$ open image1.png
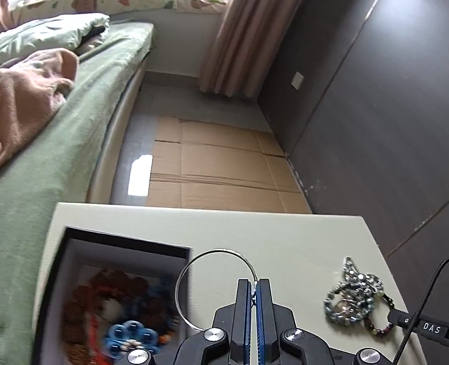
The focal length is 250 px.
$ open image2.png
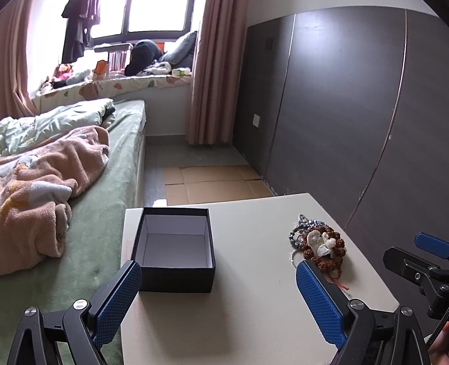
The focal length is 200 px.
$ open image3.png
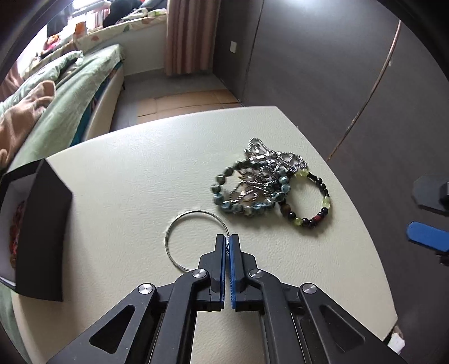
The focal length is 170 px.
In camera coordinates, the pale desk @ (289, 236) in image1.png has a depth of 11 inches.
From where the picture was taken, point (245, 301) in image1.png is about 4 inches away.
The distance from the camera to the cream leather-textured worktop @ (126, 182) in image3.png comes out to 6 inches.
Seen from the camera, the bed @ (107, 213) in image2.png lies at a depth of 14 inches.
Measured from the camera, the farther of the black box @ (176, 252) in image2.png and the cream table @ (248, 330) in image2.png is the black box.
